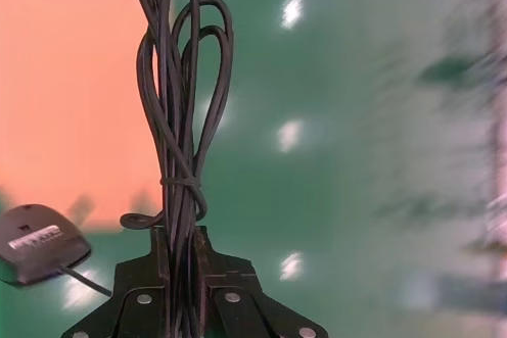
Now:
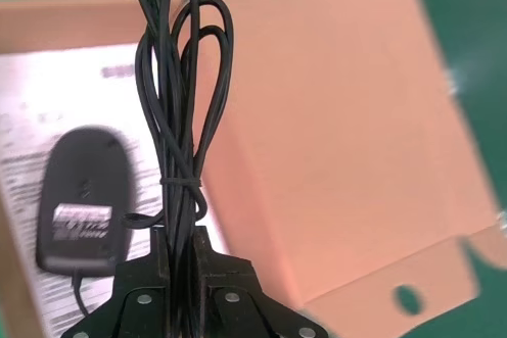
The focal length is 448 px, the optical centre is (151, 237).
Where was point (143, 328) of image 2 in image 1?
on the gripper
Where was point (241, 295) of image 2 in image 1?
on the gripper
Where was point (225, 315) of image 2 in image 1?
on the gripper
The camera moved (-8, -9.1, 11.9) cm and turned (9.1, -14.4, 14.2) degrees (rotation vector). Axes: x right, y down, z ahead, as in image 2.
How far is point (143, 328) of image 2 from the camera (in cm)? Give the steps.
Match in image 1: it moves with the camera, so can't triangulate
Depth: about 10.3 cm
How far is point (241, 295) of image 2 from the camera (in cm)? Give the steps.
Match in image 1: it moves with the camera, so can't triangulate
Depth: about 11.5 cm
